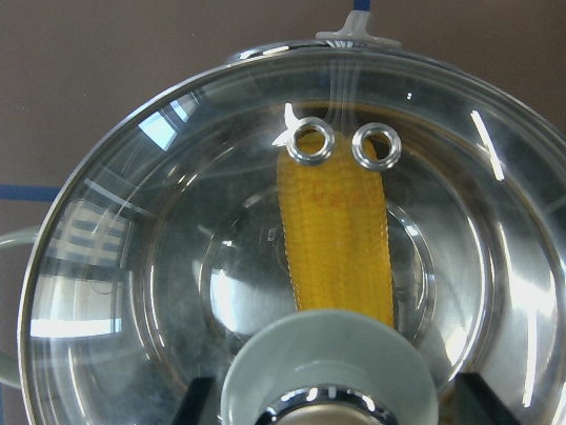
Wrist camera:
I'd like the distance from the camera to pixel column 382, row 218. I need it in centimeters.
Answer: 23cm
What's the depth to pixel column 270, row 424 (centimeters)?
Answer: 13cm
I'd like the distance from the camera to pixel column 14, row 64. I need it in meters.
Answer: 0.31m
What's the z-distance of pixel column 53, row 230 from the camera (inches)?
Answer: 7in
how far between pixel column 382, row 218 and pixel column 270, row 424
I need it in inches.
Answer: 5in
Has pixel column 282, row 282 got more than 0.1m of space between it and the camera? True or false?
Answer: true
